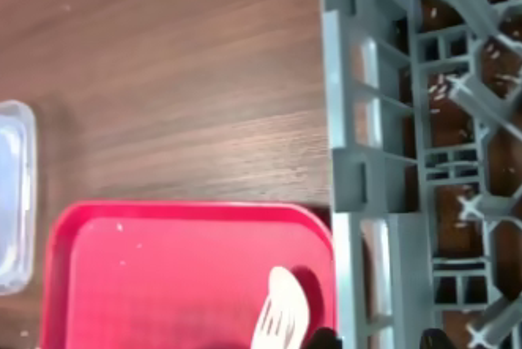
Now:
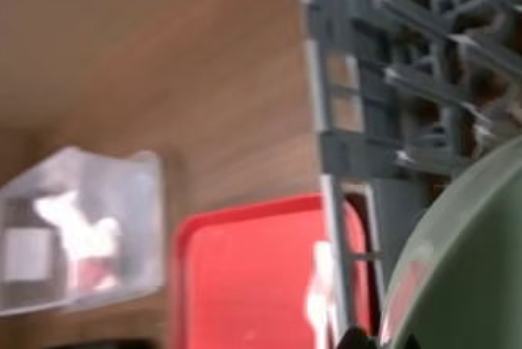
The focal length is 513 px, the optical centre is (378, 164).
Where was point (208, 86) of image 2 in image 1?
[120, 30]
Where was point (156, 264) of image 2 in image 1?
[22, 254]
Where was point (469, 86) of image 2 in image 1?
[513, 102]
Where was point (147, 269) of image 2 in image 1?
[6, 259]
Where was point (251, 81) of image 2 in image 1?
[186, 35]
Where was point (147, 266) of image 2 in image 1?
[7, 254]
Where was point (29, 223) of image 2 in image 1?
out of view
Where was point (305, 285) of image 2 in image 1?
[253, 318]
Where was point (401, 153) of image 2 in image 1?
[422, 180]
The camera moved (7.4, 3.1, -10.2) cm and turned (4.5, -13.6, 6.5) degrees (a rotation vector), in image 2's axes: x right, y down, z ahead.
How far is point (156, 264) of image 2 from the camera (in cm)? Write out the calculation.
In image 1: (22, 254)
Lens distortion: small
Without the rotation = (22, 254) rotated by (-4.5, 13.6, -6.5) degrees = (187, 313)
Shift in y = 313 - 264 = 49 px
Pixels from centre = 313 - 164 = 149 px
Depth = (focal length * move down - pixels from centre * move ahead) / shift = (513 * 3.1 - 149 * (-10.2)) / 49 = (1590.3 - (-1519.8)) / 49 = 3110.1 / 49 = 63.5 cm
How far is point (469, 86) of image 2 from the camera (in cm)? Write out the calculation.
In image 1: (513, 102)
Lens distortion: small
Without the rotation = (513, 102) rotated by (-4.5, 13.6, -6.5) degrees = (646, 115)
Shift in x = 646 - 469 = 177 px
Pixels from centre = 646 - 378 = 268 px
Depth = (focal length * move right - pixels from centre * move ahead) / shift = (513 * 7.4 - 268 * (-10.2)) / 177 = (3796.2 - (-2733.6)) / 177 = 6529.8 / 177 = 36.9 cm
